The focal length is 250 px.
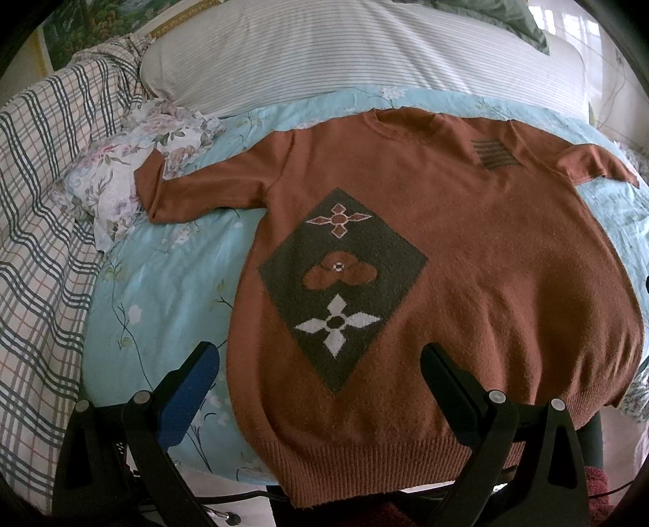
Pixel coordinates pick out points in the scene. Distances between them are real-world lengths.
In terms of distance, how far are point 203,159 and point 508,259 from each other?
579 millimetres

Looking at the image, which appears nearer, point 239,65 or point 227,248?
point 227,248

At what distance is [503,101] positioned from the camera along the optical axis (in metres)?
0.425

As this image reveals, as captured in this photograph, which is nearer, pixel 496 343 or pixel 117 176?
pixel 496 343

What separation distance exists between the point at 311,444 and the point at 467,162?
41.2 centimetres

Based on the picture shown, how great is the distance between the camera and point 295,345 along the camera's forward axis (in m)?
0.209

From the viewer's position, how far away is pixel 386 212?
10.96 inches

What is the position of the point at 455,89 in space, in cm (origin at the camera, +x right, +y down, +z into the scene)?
(35.7, -48.5, 45.9)

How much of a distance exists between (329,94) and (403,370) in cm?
61.4

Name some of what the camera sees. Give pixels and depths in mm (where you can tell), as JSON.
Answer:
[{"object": "rust-orange sweater", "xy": [486, 251], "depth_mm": 218}, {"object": "crumpled floral cloth", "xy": [117, 170], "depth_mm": 367}, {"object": "plaid blanket", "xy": [36, 203]}, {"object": "striped white pillow", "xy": [344, 52]}, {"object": "light blue floral sheet", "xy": [154, 291], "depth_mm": 288}]

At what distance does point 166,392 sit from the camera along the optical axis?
6.8 centimetres

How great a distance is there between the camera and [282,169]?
37.7 cm

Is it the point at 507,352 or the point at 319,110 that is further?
the point at 319,110

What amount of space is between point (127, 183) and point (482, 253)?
61.8 centimetres

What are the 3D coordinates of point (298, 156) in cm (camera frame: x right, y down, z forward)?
(-3.6, -19.2, 38.4)

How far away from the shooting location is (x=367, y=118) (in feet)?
1.376

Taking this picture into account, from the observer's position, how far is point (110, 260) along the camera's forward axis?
354 mm

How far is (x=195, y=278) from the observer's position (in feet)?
0.936
